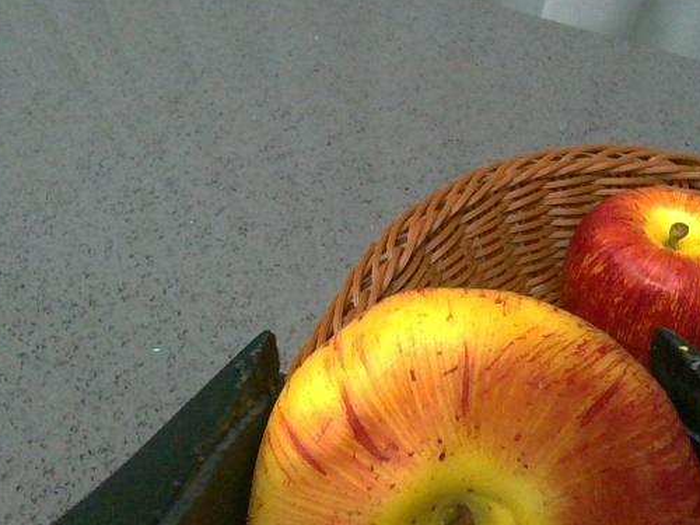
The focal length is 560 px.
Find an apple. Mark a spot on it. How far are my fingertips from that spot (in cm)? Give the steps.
Where the fingertips would meet: pixel (451, 337), depth ≈ 10.2 cm
Apple: pixel (461, 417), depth ≈ 7.1 cm
Forward = object depth - fingertip depth = 7.1 - 10.2 = -3.1 cm
Right of the fingertips ≈ -0.1 cm
Down from the fingertips ≈ 0.4 cm
Total distance = sqrt(forward^2 + right^2 + down^2) = sqrt((-3.1)^2 + (-0.1)^2 + 0.4^2) = 3.1 cm
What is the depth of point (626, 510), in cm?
6.7
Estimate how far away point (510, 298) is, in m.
0.084
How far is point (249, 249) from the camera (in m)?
0.299
